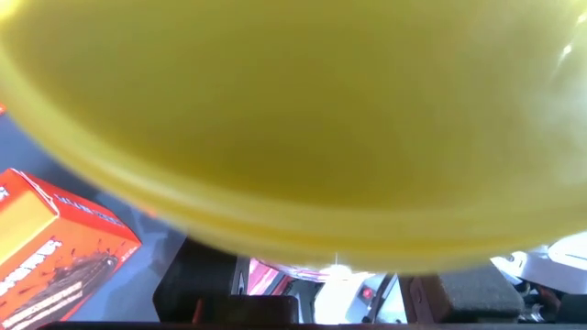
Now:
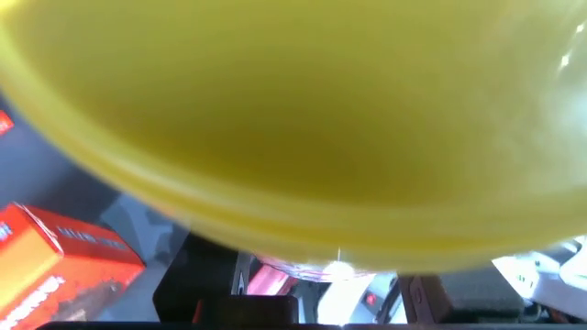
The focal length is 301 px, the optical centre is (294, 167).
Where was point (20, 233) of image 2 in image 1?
[17, 195]
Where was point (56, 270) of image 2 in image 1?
[53, 233]
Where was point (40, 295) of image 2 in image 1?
[37, 257]
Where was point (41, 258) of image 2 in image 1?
[39, 219]
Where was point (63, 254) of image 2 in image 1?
[60, 215]
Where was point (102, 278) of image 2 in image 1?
[98, 248]
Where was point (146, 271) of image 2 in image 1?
[142, 248]
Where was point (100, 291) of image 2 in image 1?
[96, 263]
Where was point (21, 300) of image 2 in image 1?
[19, 262]
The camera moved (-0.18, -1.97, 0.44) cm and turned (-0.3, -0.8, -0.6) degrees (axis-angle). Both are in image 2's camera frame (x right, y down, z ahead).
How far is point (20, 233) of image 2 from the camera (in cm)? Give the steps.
Same point in image 1: (17, 195)
Lens distortion: small
Corrected for the turn = (17, 195) rotated by (0.3, 0.8, 0.6) degrees = (25, 190)
Shift in y = 190 - 233 = -43 px
Pixels from centre = 190 - 167 = 23 px
Depth = (focal length * move down - pixels from centre * move ahead) / shift = (301 * (-1.97) - 23 * 0.44) / (-43) = (-592.97 - 10.12) / (-43) = -603.09 / (-43) = 14.0 cm
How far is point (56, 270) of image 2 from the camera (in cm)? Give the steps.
Same point in image 1: (53, 233)
Lens distortion: small
Corrected for the turn = (53, 233) rotated by (0.3, 0.8, 0.6) degrees = (59, 228)
Shift in y = 228 - 270 = -42 px
Pixels from centre = 228 - 167 = 61 px
Depth = (focal length * move down - pixels from centre * move ahead) / shift = (301 * (-1.97) - 61 * 0.44) / (-42) = (-592.97 - 26.84) / (-42) = -619.81 / (-42) = 14.8 cm
